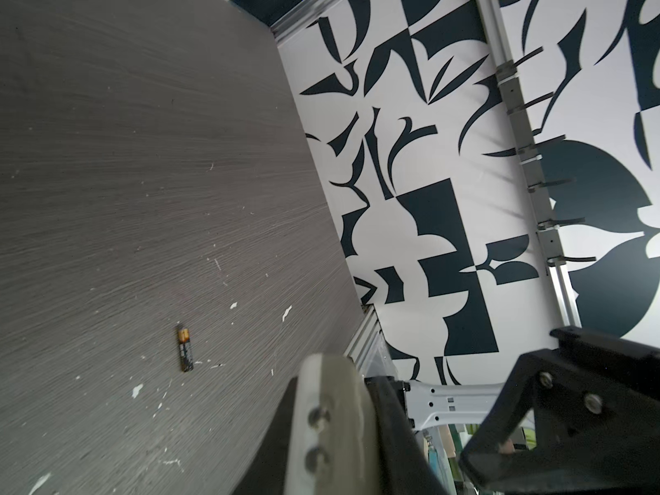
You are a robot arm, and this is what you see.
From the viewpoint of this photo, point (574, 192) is 54.5 centimeters away.
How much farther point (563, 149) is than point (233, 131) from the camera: 7.4 centimeters.
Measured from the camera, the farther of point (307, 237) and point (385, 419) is point (307, 237).
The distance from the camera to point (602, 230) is 54.3 centimeters.
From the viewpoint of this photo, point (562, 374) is 13.5 centimeters away.
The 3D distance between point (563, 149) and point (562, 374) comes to 58.6 centimeters.
